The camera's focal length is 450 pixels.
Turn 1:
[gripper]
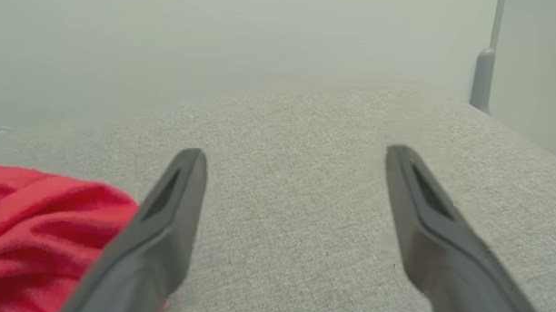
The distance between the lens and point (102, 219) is 0.206 m.
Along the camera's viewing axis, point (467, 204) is 0.323 m out.
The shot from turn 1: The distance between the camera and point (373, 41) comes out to 0.849 m.
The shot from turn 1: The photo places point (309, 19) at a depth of 0.792 m.
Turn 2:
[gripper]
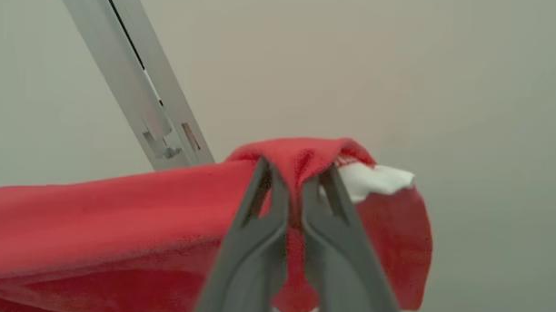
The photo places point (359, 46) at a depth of 0.408 m.
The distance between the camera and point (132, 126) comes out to 0.494 m.
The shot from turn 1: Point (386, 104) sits 0.464 m from the camera.
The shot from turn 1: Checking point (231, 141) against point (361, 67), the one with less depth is point (231, 141).
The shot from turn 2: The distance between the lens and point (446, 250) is 0.491 m.
